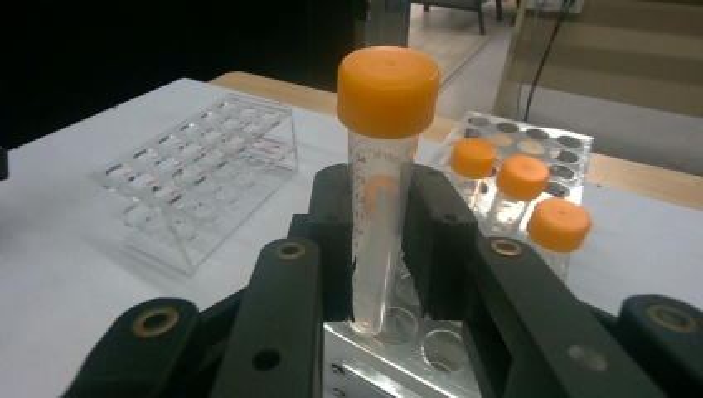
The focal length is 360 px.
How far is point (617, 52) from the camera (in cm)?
120.7
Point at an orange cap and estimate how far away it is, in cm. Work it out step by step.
Pixel: (559, 219)
Edges: (549, 250), (568, 202)
Size in pixels = √((568 - 549)² + (250 - 202)²) = 52 px
Real size ≈ 2.1 cm
Depth = focal length · real size / size in pixels = 360 · 2.1 / 52 = 14.5 cm
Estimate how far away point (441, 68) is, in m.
2.57
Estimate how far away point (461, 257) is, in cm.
7.5
